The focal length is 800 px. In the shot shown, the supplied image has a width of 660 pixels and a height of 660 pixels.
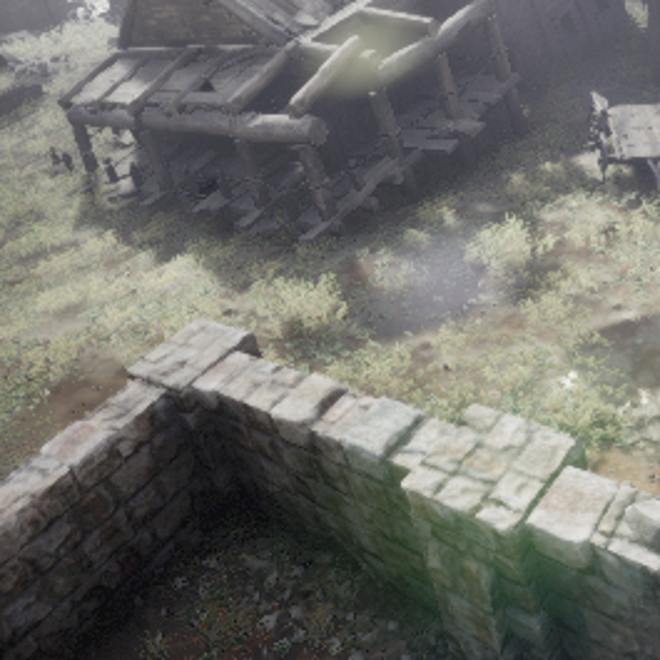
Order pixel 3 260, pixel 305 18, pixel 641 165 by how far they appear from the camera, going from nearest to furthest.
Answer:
pixel 641 165, pixel 305 18, pixel 3 260

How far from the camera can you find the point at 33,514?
10.1 meters

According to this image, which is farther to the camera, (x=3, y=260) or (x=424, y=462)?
(x=3, y=260)

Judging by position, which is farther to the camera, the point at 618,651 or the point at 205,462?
the point at 205,462

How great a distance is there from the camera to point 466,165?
65.9 ft

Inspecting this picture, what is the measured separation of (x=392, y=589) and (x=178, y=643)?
2584 millimetres

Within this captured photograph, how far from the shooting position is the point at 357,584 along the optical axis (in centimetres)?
1063

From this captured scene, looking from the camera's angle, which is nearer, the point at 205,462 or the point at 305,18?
the point at 205,462

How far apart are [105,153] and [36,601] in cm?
2000

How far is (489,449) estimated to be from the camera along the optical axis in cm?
825

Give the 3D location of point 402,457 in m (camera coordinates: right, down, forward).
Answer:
(0.77, 1.21, 8.61)

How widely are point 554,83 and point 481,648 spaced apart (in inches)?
795

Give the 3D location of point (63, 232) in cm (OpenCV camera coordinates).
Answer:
(-726, -285, 2259)

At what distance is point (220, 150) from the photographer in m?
22.9

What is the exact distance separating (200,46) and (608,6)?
1521 cm

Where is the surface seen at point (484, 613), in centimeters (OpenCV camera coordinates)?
(147, 251, 805)

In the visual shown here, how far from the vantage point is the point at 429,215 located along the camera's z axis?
17119 millimetres

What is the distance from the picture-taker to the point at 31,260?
21328mm

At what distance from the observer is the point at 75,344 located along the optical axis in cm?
1590

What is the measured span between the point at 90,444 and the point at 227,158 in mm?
13938

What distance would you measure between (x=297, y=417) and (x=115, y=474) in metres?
2.65

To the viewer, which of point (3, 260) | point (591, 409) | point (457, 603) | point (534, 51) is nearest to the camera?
point (457, 603)

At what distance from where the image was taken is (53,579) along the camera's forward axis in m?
10.5
